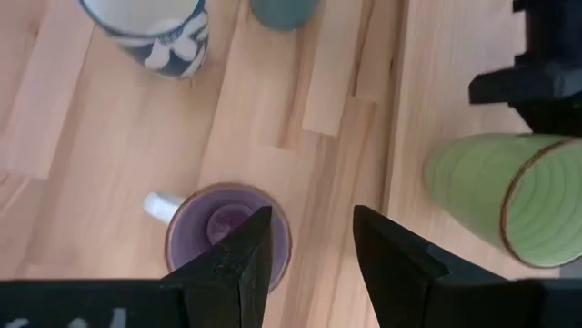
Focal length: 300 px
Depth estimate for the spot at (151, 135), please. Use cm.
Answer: 29.8 centimeters.
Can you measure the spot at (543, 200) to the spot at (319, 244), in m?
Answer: Close to 0.195 meters.
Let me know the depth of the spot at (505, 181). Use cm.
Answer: The camera is 19.0 centimeters from the spot at (505, 181).
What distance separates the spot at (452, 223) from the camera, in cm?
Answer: The depth is 29.2 centimeters.
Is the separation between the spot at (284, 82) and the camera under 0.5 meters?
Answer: Yes
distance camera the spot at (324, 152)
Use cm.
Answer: Estimated at 32.4 centimeters.
